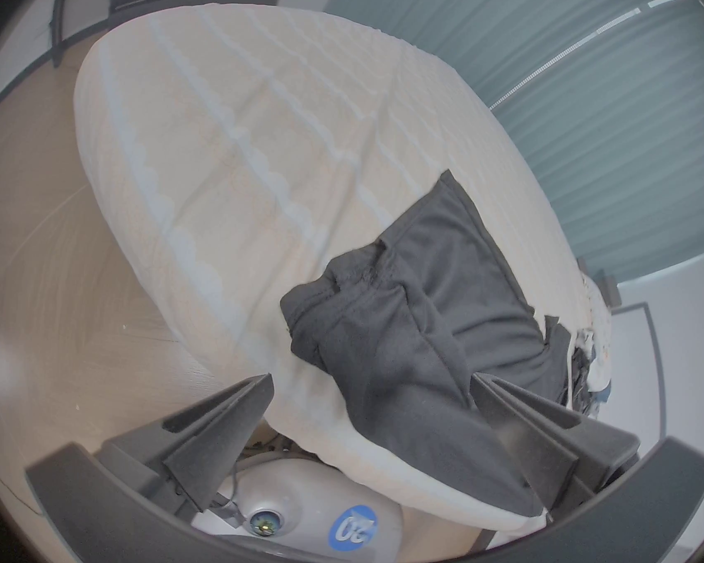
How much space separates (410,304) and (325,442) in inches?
4.78

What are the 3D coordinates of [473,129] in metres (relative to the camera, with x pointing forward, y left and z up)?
(0.448, -0.323, 0.413)

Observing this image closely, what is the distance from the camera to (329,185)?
170mm

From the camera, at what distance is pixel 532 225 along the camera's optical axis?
1.549ft

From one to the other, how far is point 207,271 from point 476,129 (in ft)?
2.327

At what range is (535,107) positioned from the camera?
0.804 meters

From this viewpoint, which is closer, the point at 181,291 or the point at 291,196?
the point at 181,291

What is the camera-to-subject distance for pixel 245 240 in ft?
0.426

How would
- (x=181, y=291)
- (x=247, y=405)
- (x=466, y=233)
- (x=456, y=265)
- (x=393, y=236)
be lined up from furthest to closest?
1. (x=466, y=233)
2. (x=456, y=265)
3. (x=393, y=236)
4. (x=181, y=291)
5. (x=247, y=405)

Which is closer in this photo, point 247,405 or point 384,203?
point 247,405

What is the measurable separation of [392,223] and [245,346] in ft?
0.519

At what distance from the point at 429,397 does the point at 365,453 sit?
6.7cm

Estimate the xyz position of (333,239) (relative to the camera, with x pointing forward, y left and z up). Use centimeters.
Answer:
(16.1, 1.4, 3.2)

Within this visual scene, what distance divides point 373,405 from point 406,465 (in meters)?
0.082

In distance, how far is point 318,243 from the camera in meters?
0.152

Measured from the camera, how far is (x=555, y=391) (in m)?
0.321

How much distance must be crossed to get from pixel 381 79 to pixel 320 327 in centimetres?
41.1

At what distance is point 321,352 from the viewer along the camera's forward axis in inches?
5.24

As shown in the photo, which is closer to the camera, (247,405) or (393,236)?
(247,405)

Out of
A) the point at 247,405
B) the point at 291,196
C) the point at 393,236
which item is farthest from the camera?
the point at 393,236

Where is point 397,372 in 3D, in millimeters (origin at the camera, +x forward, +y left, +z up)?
(147, -32, -66)

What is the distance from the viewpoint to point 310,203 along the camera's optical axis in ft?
0.518

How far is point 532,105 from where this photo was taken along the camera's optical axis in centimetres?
80.6
